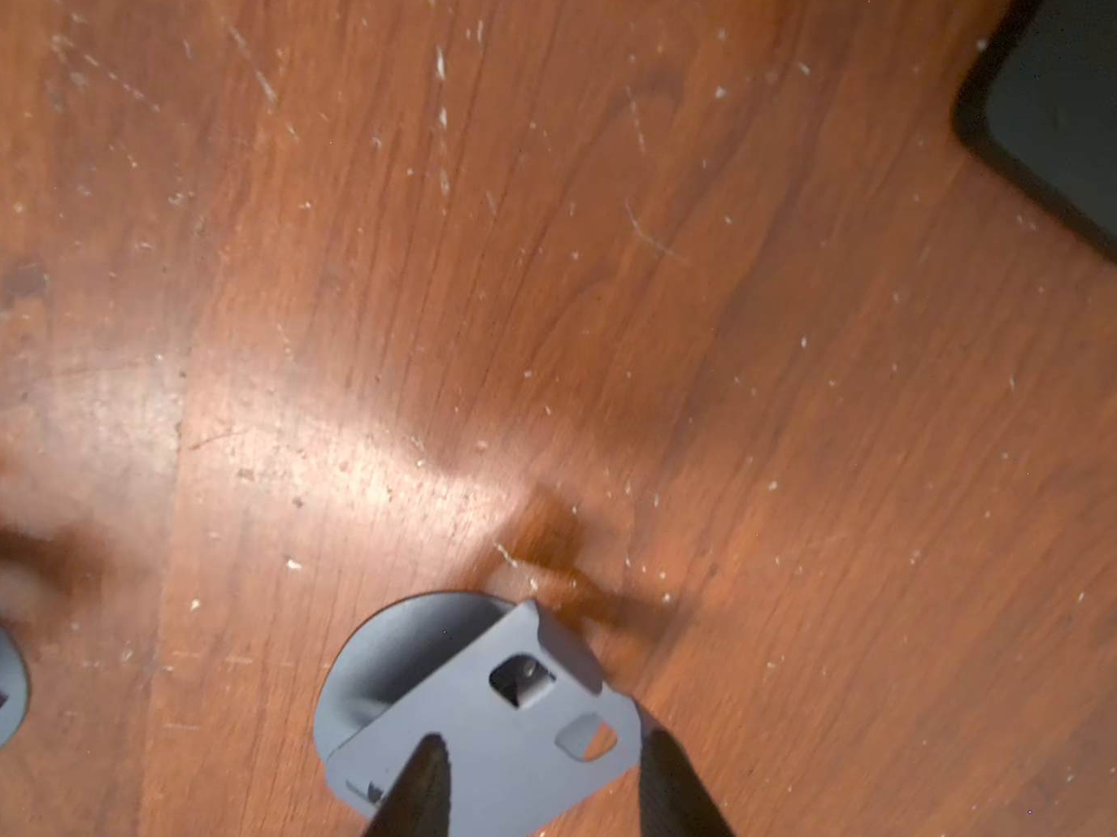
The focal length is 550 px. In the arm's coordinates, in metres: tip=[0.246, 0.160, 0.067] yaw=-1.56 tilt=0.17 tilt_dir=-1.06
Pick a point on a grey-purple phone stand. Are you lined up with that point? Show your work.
Grey-purple phone stand: pixel (471, 669)
Spot straight below the gripper: (530, 622)
Error right in the picture ≈ -0.014 m
Error up in the picture ≈ -0.012 m
Picture right, in the arm's axes = (cos(yaw), sin(yaw)) = (cos(-1.56), sin(-1.56)) = (0.011, -1.000)
Picture up, in the arm's axes = (-sin(yaw), cos(yaw)) = (1.000, 0.011)
Move = error right × picture right + error up × picture up = -0.014 × (0.011, -1.000) + (-0.012) × (1.000, 0.011) = (-0.012, 0.014) m
Target = tip + move = (0.246, 0.160) + (-0.012, 0.014) = (0.234, 0.174) m
Length of the move = √((-0.012)² + 0.014²) = 0.018 m
Lined up (within 0.02 m)? 0.018 < 0.02, so yes
